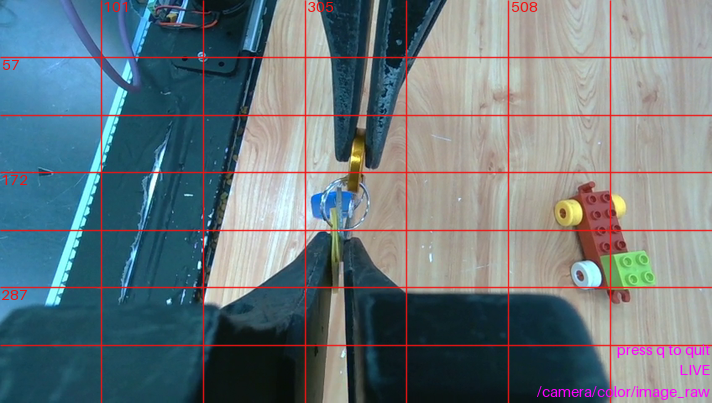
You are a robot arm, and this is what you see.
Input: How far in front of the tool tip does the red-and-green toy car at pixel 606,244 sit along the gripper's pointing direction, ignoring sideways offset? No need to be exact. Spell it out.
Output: one hundred nine millimetres
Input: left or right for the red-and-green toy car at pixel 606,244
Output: right
